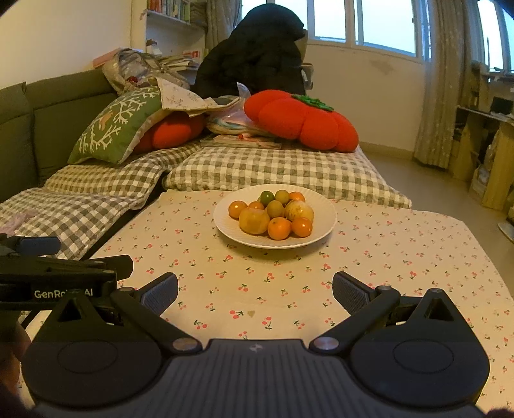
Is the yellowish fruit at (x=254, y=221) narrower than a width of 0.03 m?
No

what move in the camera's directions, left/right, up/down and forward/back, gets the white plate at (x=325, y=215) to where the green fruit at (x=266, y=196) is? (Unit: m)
Left: 0.102 m, up: 0.034 m, forward: 0.019 m

